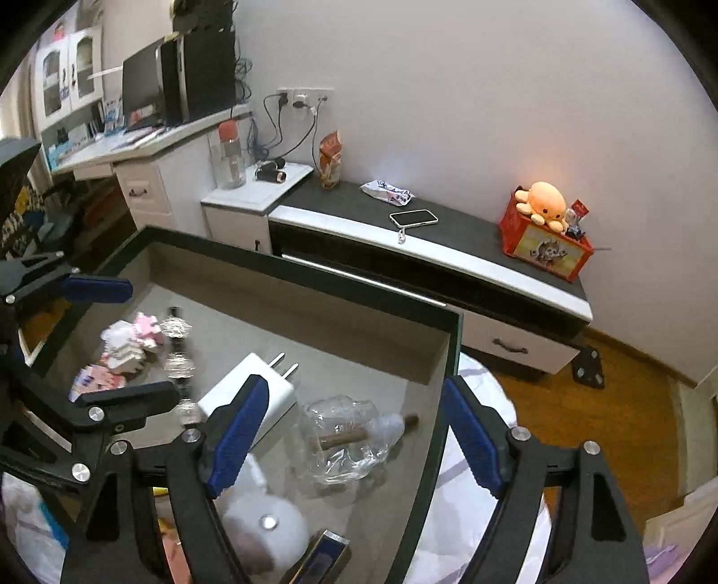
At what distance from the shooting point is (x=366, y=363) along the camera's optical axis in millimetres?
193

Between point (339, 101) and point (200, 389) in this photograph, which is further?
point (339, 101)

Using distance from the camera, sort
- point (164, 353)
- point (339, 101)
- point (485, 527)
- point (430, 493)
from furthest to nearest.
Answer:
1. point (339, 101)
2. point (164, 353)
3. point (485, 527)
4. point (430, 493)

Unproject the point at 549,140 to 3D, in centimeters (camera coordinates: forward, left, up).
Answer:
(65.1, -68.4, 58.2)

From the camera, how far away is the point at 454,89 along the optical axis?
2.178ft

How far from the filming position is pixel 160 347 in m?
0.183

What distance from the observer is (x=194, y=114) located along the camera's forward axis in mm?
676

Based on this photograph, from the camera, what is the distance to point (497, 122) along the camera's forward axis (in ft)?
2.269

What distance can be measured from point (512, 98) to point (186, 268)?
1021 millimetres

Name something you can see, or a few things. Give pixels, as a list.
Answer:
- clear plastic bottle (349, 437)

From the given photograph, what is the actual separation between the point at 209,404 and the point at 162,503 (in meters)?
0.082

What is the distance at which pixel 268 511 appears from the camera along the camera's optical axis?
0.093 metres

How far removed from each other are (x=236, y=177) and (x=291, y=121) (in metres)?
0.321

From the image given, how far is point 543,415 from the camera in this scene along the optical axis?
85.7 centimetres

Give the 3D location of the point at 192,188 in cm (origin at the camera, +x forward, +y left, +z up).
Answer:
(80.1, 57.9, 42.8)

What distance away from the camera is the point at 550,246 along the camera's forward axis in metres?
0.742

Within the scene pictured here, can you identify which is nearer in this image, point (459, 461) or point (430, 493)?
point (430, 493)

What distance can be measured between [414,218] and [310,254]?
0.376m
